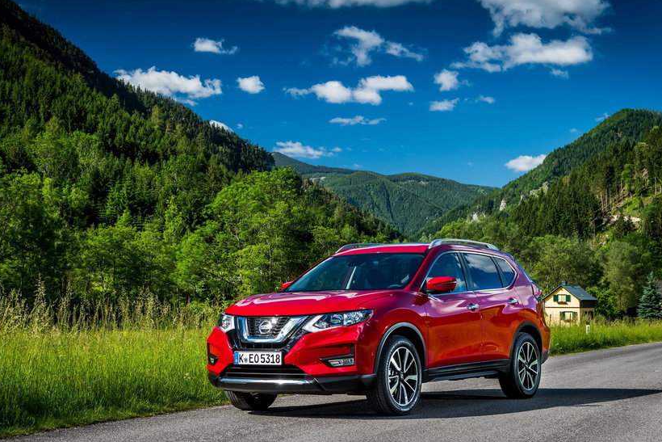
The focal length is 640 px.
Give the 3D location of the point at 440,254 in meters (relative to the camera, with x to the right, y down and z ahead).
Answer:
(1.35, 0.41, 7.93)

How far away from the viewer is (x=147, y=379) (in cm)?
819

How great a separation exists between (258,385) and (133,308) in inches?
251

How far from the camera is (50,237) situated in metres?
52.1

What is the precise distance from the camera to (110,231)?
67.5 m

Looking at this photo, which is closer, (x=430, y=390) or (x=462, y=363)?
(x=462, y=363)

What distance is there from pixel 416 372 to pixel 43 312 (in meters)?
5.90

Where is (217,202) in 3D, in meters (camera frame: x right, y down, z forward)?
(-10.25, -1.67, 57.46)

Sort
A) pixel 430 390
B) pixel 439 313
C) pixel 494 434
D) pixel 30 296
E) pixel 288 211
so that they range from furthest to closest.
pixel 288 211 → pixel 30 296 → pixel 430 390 → pixel 439 313 → pixel 494 434

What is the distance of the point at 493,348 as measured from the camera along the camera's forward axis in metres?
8.32

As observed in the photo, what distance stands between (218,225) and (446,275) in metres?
50.1

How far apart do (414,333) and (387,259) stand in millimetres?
1122

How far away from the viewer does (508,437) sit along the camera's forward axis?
5859mm

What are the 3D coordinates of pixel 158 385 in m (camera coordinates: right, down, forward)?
(-2.21, 2.10, 8.19)

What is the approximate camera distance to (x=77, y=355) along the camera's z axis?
8.56 meters

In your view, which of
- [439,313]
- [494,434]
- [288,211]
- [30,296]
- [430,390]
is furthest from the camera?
[288,211]

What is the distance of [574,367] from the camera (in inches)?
586

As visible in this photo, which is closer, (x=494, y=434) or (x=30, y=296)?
(x=494, y=434)

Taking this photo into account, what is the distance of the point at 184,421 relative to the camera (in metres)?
6.78

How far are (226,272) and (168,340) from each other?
43.8 metres

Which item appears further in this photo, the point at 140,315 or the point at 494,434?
the point at 140,315

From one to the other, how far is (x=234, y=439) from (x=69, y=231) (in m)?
56.7

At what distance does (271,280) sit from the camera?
5239 cm
